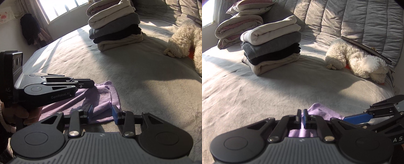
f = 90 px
- What's farther from the viewpoint: the spot at column 231, row 113 or the spot at column 329, row 50?
- The spot at column 329, row 50.
- How much distance lies between the spot at column 329, row 50 and the spot at column 333, row 64, point to point?
- 9.1 cm.
- Along the viewing direction, how far away is the spot at column 321, row 25?
- 52.1 cm.
